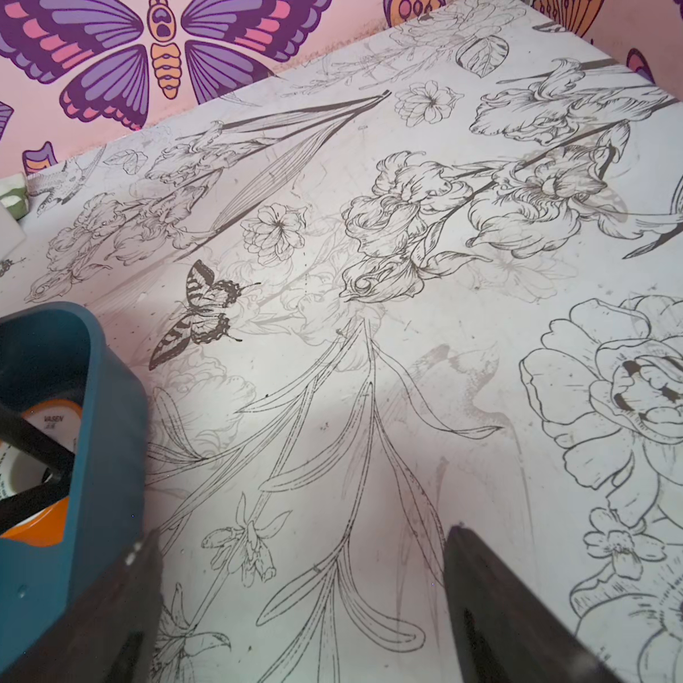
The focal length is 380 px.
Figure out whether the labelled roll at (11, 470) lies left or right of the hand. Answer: Should be left.
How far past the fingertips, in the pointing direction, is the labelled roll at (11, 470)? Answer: Approximately 7.0cm.
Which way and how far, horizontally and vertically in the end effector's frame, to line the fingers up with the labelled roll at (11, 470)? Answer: Go 13.7cm left and 4.5cm down.
